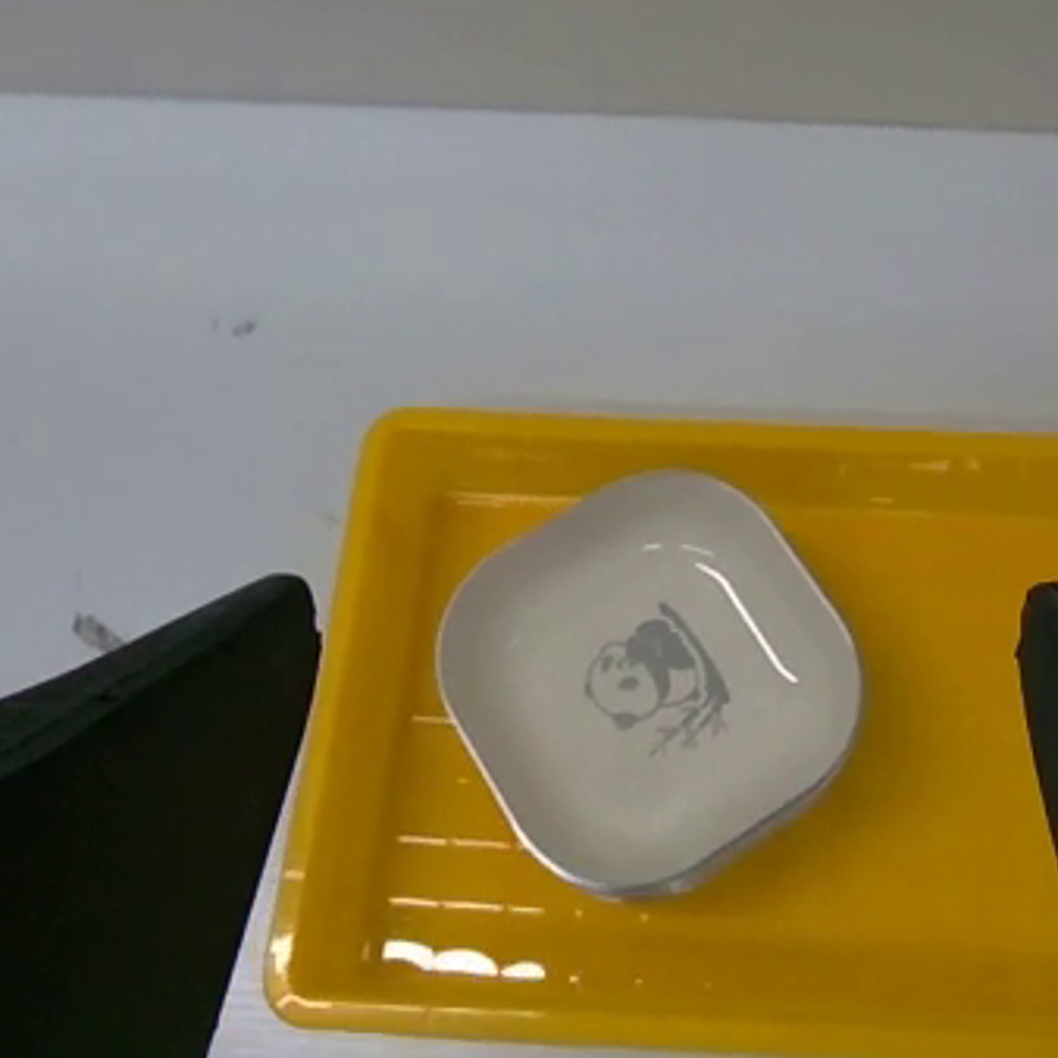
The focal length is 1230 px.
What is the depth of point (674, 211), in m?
0.650
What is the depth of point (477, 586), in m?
0.494
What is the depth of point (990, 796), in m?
0.520
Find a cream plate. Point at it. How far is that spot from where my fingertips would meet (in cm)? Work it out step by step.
Where the fingertips would meet: pixel (661, 606), depth ≈ 14.9 cm
Cream plate: pixel (652, 683), depth ≈ 50.3 cm
Ahead = object depth − fingertip depth = 50.3 − 14.9 = 35.4 cm
Right of the fingertips ≈ -1.8 cm
Down from the fingertips ≈ 7.7 cm
Total distance = √(ahead² + right² + down²) = √(35.4² + (-1.8)² + 7.7²) = 36.3 cm
